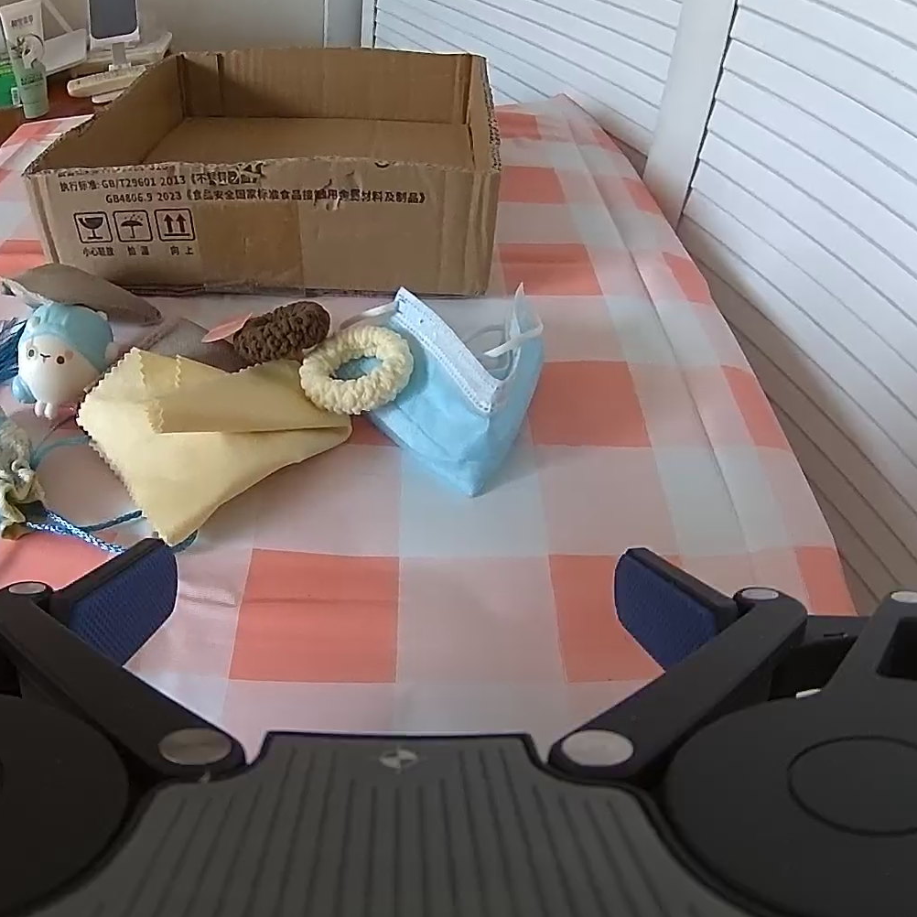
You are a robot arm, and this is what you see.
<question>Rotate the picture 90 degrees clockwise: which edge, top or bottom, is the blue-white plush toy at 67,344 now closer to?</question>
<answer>top</answer>
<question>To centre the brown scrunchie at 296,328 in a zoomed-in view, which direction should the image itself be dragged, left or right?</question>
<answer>right</answer>
